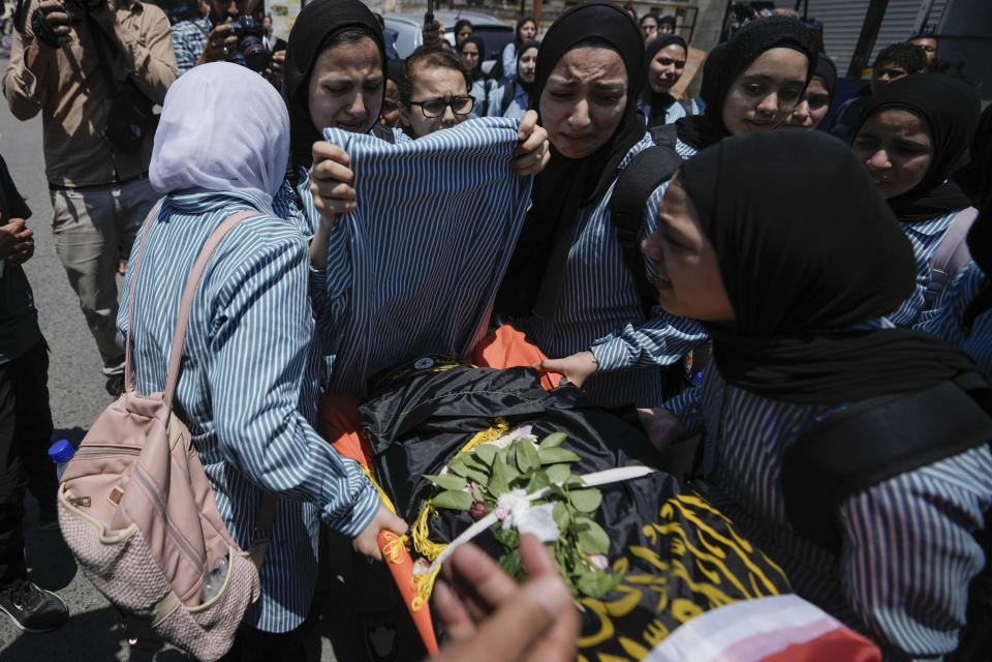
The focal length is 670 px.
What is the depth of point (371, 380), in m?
1.051
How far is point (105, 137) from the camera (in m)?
1.850
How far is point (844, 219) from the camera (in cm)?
66.3
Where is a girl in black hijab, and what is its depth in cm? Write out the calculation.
Position in the image: (920, 164)
Endpoints: (918, 76), (918, 320)
Span in pixels = 320 - 76 = 244 px
True span ≈ 50.4 cm
Distance = focal length · true span / span in pixels = 670 · 50.4 / 244 = 138.4 cm
